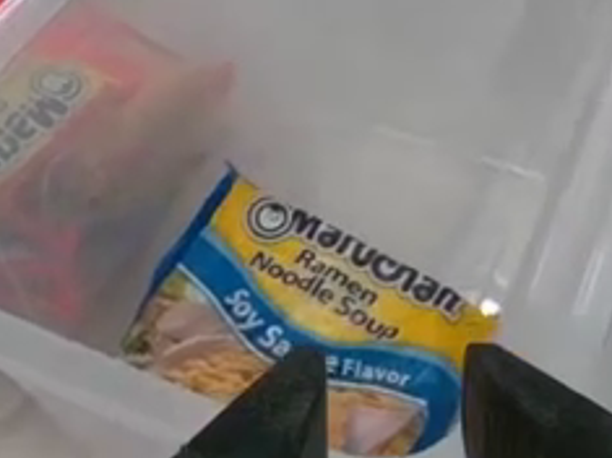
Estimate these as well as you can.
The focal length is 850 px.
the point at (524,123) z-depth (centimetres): 41
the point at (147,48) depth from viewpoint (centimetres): 36
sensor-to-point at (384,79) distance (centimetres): 42
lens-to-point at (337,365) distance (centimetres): 32
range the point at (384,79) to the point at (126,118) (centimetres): 13
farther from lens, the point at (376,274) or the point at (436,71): point at (436,71)
